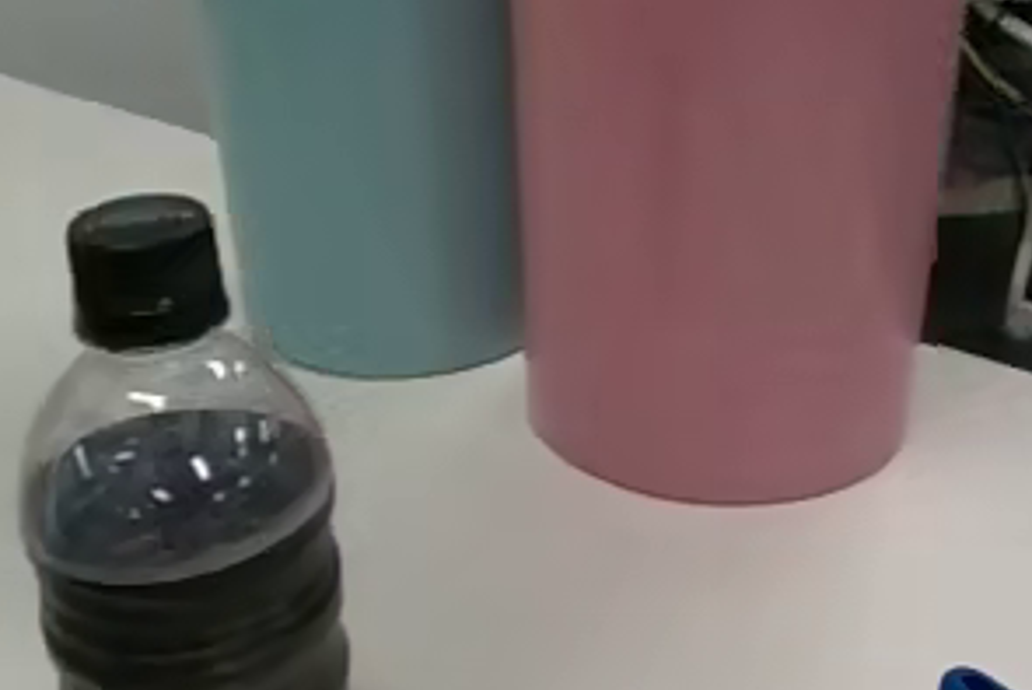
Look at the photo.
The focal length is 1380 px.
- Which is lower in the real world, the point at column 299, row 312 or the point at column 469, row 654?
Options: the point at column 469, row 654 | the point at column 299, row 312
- the point at column 469, row 654
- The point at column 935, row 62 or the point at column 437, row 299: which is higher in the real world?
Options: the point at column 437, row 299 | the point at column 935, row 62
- the point at column 935, row 62
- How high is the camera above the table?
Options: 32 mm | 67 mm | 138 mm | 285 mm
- 285 mm
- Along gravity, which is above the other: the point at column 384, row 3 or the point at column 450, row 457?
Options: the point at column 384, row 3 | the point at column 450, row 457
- the point at column 384, row 3
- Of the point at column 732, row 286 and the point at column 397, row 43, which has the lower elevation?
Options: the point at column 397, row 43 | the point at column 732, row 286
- the point at column 732, row 286
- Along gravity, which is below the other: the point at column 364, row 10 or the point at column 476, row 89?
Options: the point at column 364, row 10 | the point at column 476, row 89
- the point at column 476, row 89
